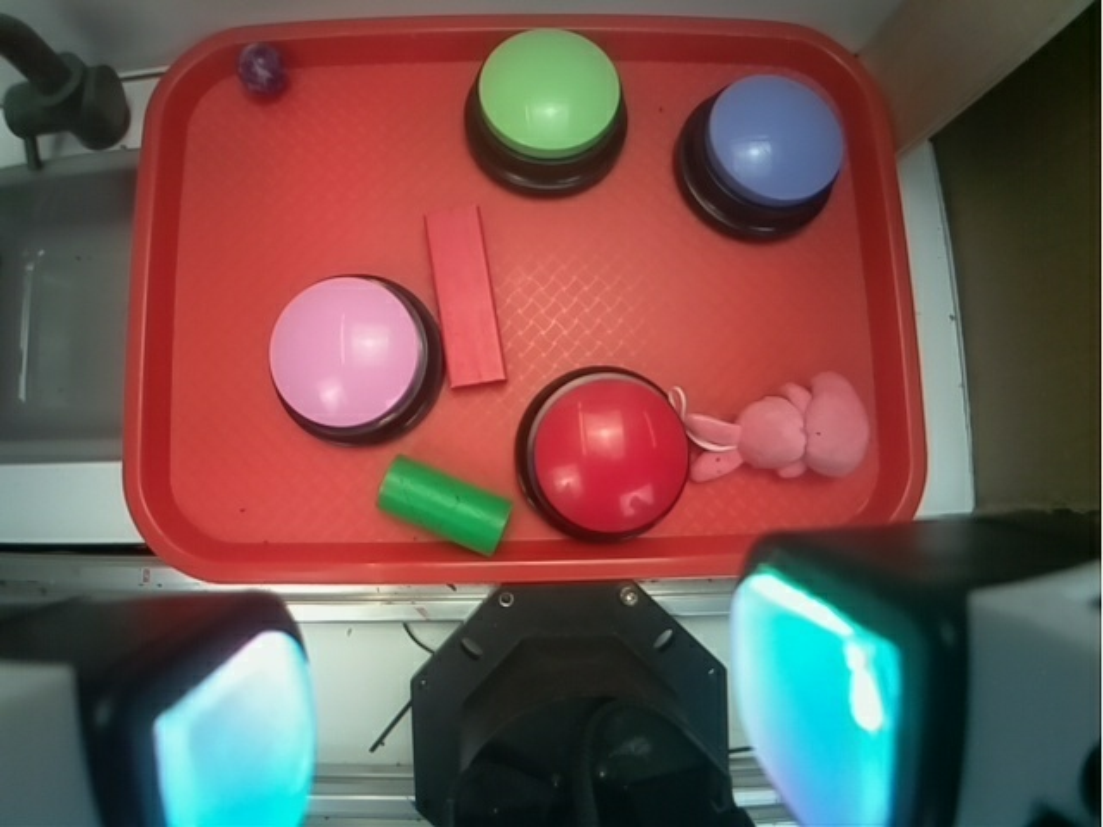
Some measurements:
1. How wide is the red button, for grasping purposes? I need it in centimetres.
8
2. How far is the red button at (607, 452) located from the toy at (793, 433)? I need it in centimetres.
9
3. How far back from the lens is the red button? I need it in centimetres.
26
